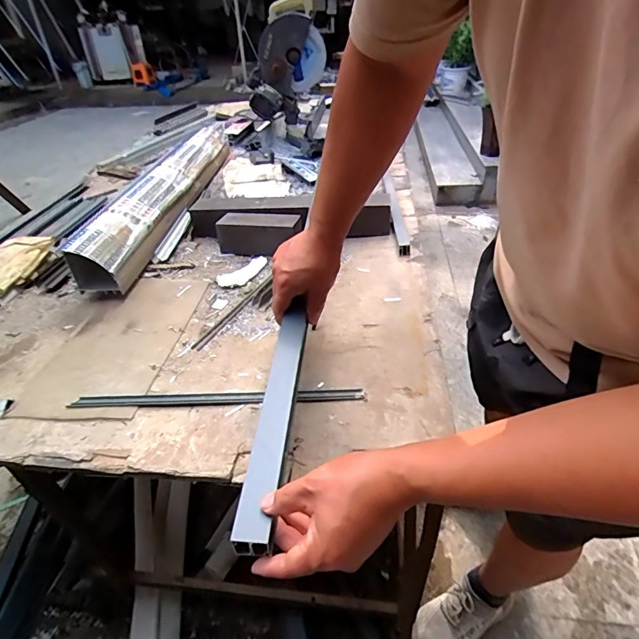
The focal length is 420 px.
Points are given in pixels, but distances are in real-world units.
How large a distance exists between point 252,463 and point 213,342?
35.9 centimetres

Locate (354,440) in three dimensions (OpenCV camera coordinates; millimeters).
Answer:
(47, 162, 565)

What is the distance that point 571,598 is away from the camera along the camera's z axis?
102.7cm

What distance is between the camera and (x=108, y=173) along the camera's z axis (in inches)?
63.14

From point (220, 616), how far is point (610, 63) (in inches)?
48.80

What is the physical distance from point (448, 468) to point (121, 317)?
721 millimetres

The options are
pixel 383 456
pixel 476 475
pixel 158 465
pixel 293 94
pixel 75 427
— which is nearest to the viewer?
pixel 476 475

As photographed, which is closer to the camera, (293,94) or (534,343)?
(534,343)

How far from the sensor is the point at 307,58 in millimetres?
1726

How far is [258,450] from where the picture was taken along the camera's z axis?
0.47 m

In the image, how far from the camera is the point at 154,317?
824 mm

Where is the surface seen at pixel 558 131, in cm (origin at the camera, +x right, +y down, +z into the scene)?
(15.3, -12.0, 27.0)

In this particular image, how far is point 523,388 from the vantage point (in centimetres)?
55.8

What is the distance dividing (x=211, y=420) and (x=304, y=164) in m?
1.20

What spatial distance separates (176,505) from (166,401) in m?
0.67

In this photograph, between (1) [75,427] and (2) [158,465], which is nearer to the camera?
(2) [158,465]

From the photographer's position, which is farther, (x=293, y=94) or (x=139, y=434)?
(x=293, y=94)

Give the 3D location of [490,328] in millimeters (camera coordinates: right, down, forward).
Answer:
(261, 13, 642)

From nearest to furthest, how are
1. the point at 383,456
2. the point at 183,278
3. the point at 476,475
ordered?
the point at 476,475
the point at 383,456
the point at 183,278

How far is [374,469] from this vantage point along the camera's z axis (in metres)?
0.36

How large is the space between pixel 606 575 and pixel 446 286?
54.34 inches

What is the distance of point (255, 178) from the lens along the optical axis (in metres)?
1.50

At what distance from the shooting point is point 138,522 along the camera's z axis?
1.10 metres
